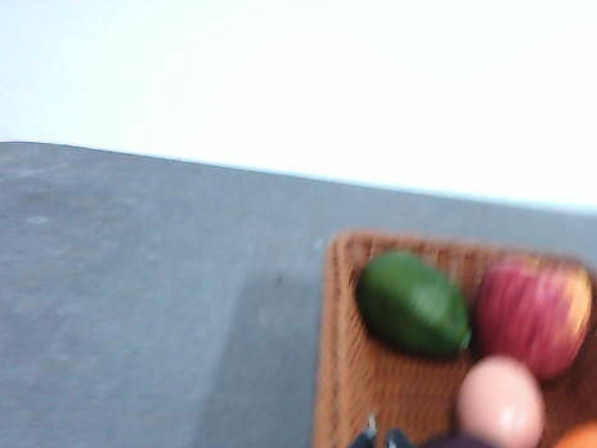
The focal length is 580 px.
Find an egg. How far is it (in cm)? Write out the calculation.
Position in the image: (499, 395)
Edges: (463, 381), (542, 426)
Span in pixels = sqrt((542 - 463)**2 + (426 - 381)**2) = 91 px
Physical span ~ 4.7 cm
Depth = focal length * physical span / span in pixels = 580 * 4.7 / 91 = 30.0 cm
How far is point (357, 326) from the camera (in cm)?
36.2
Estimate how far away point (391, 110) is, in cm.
69.0
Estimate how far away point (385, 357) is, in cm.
37.5
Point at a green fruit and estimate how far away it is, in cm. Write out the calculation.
Position in the image: (411, 303)
Edges: (362, 274), (469, 341)
Span in pixels = sqrt((469 - 362)**2 + (341 - 274)**2) = 126 px
Physical span ~ 8.1 cm
Depth = focal length * physical span / span in pixels = 580 * 8.1 / 126 = 37.3 cm
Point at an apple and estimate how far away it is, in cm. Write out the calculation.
Position in the image: (533, 303)
Edges: (475, 305), (587, 327)
Span in pixels = sqrt((587 - 475)**2 + (327 - 305)**2) = 114 px
Physical span ~ 6.8 cm
Depth = focal length * physical span / span in pixels = 580 * 6.8 / 114 = 34.6 cm
